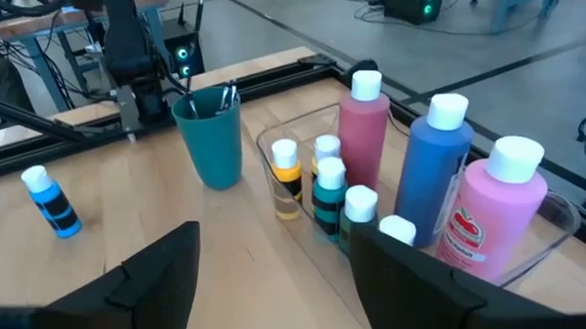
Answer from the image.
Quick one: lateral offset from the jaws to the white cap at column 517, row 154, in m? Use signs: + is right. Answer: +0.169
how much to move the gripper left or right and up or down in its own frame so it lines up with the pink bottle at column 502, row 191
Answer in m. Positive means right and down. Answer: [+0.166, +0.036]
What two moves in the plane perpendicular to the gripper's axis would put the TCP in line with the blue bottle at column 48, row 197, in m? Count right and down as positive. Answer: [-0.246, +0.111]
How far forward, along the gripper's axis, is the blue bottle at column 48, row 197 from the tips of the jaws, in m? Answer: 0.283
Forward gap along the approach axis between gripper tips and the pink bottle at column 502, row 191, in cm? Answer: 12.3
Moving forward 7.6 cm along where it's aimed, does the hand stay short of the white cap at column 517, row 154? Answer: yes
